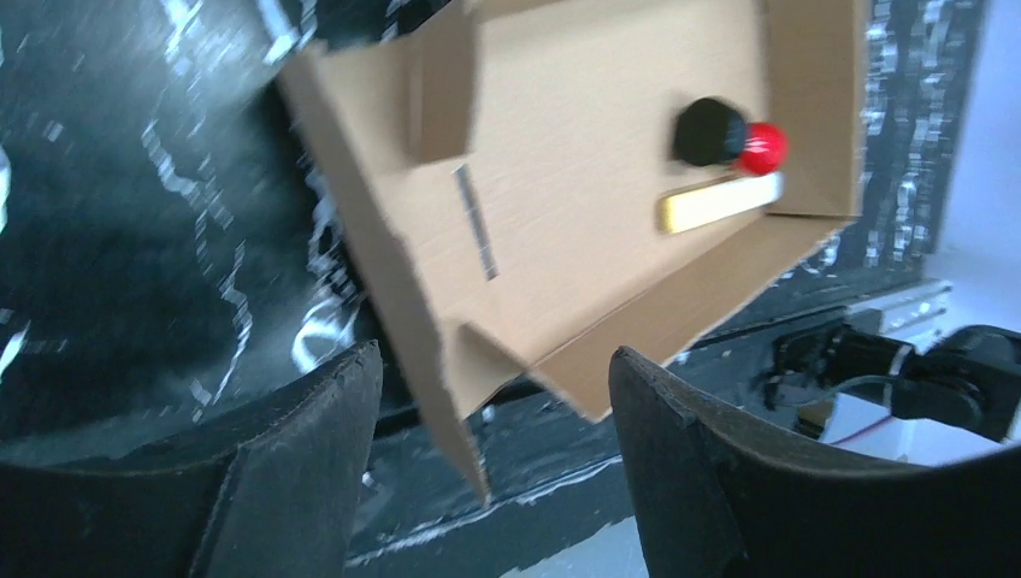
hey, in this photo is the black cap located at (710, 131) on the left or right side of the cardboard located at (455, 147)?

Right

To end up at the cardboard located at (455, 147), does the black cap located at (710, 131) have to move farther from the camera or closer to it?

Closer

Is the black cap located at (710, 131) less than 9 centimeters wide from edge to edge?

Yes

